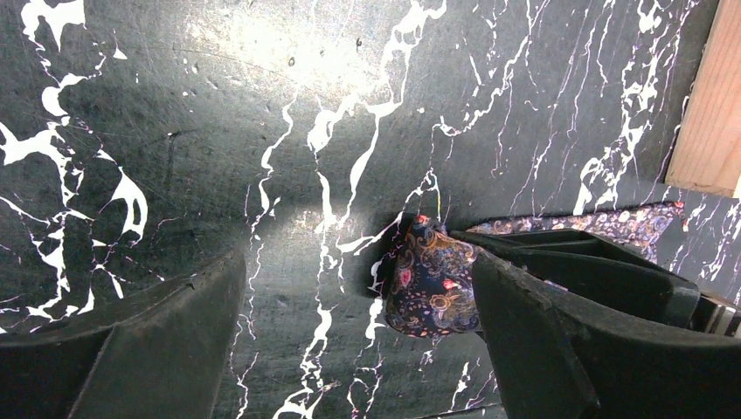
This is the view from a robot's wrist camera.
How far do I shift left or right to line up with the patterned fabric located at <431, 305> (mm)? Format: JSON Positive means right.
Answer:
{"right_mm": 39}
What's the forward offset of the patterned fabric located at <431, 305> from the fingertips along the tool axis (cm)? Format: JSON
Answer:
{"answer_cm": 1.0}
